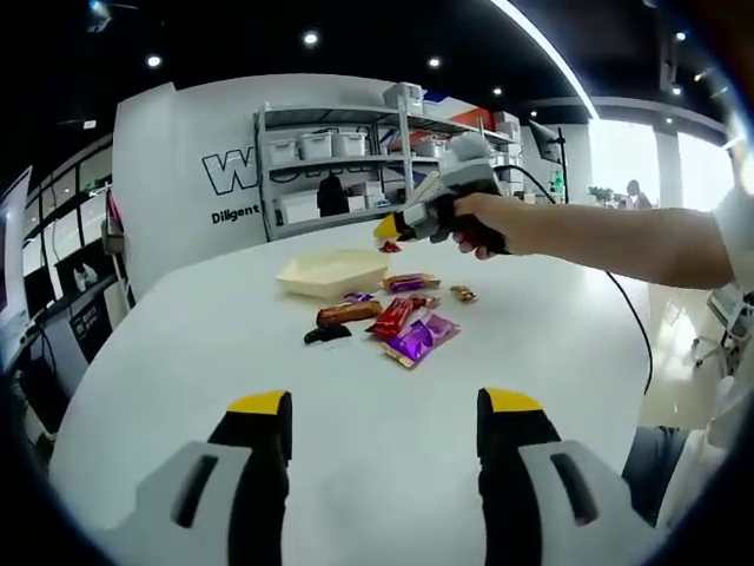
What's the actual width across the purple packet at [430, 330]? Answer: The purple packet at [430, 330]: about 1.4 inches.
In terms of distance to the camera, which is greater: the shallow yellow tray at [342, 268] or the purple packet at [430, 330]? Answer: I think the shallow yellow tray.
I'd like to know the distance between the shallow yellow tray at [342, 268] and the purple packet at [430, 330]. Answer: Around 11.6 inches, point to point.
